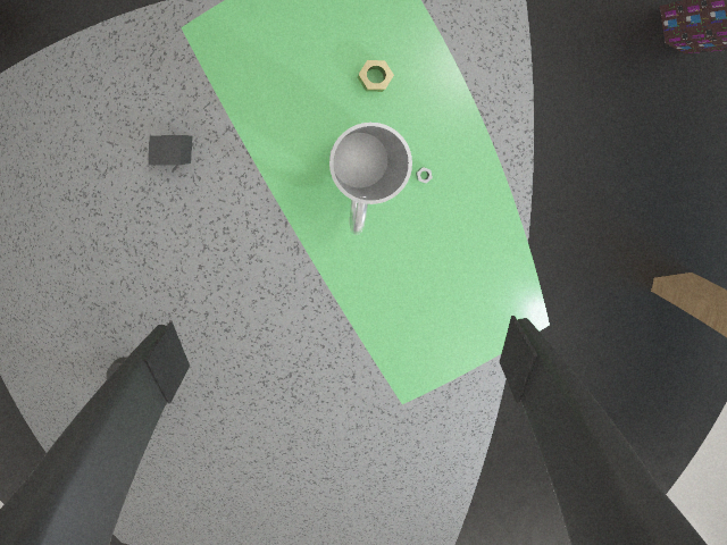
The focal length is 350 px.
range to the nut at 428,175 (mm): 370
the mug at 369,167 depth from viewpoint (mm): 363
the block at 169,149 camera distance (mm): 306
